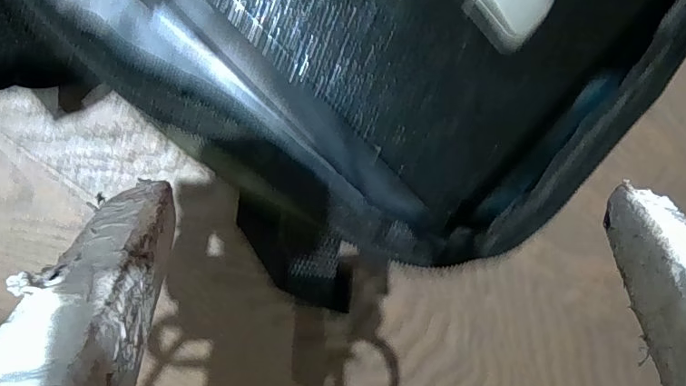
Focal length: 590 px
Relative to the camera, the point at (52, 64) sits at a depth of 22.6 centimeters.
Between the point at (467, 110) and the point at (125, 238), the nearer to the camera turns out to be the point at (125, 238).
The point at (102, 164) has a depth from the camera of 34.2 centimeters.
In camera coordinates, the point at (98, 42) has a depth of 19.9 centimeters.
